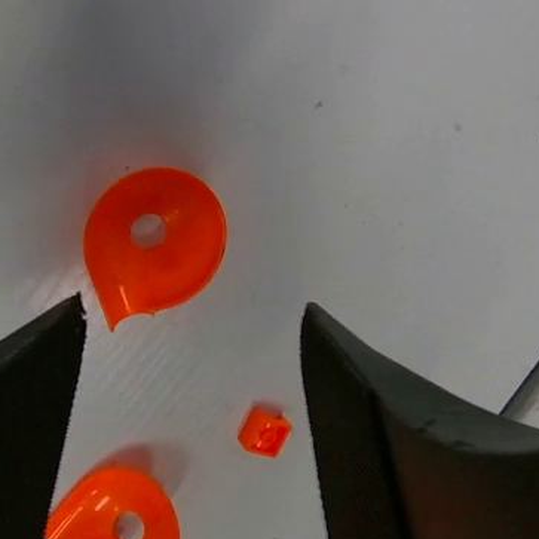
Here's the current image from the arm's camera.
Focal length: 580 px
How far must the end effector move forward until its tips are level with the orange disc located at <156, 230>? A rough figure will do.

5 centimeters forward.

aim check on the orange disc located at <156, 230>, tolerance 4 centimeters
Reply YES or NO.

YES

